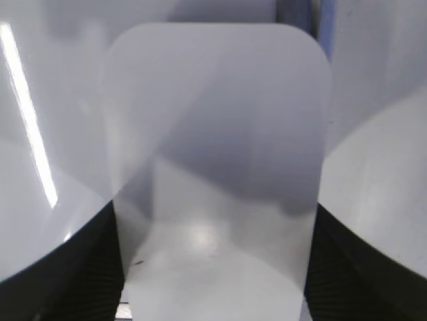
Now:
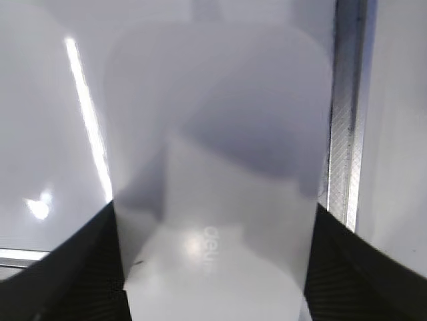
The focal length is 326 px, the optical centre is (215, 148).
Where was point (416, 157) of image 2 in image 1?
[400, 138]
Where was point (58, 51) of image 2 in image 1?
out of view
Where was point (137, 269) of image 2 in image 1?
moved
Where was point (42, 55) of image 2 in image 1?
out of view
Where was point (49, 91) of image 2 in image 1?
out of view
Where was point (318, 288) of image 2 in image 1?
on the gripper
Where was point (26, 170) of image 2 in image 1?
out of view
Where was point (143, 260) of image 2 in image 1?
moved
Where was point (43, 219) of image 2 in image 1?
out of view
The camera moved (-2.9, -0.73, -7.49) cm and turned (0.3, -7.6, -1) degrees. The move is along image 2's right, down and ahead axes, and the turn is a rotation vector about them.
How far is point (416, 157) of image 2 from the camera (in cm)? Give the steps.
Match in image 1: (400, 138)
Lens distortion: small
Corrected for the turn = (400, 138) rotated by (-0.3, 7.6, 1) degrees = (462, 143)
Shift in x = 462 - 416 = 46 px
Pixels from centre = 462 - 215 = 247 px
Depth = (focal length · move right - pixels from centre · move ahead) / shift = (326 · (-2.9) - 247 · (-7.49)) / 46 = (-945.4 - (-1850.03)) / 46 = 904.63 / 46 = 19.7 cm
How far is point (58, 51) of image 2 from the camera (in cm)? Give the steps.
Match in image 1: out of view, so can't triangulate
Estimated depth ≈ 20.4 cm
